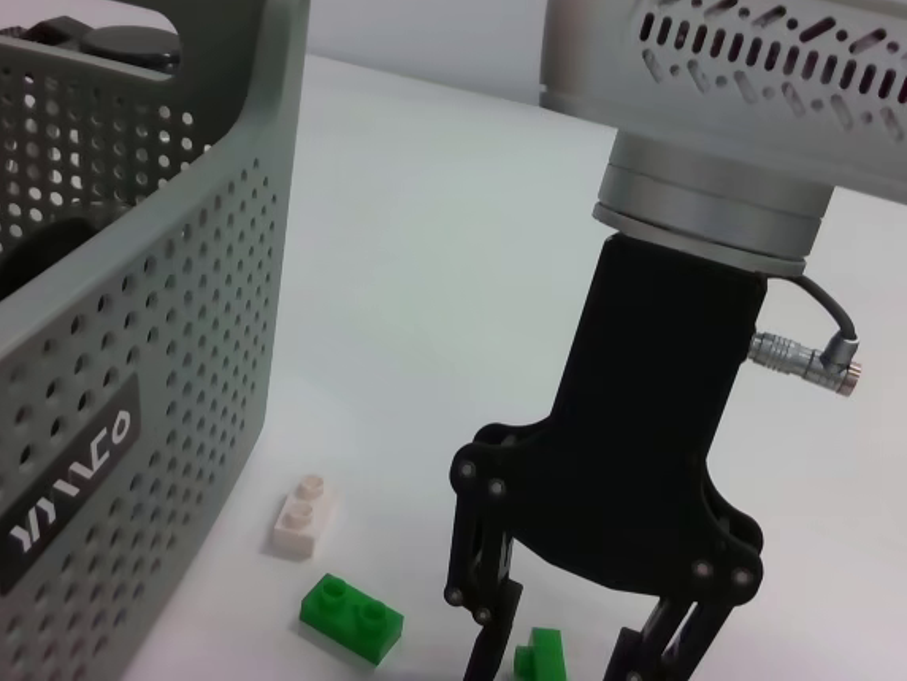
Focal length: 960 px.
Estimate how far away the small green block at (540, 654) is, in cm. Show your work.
Real span ~ 1.5 cm
Endpoints: (514, 654), (563, 654)
Span in pixels = 563 - 514 = 49 px
Distance from the camera = focal length * real span / span in pixels = 960 * 1.5 / 49 = 29.4 cm
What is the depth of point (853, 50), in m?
0.189
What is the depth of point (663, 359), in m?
0.230
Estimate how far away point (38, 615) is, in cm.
22.3
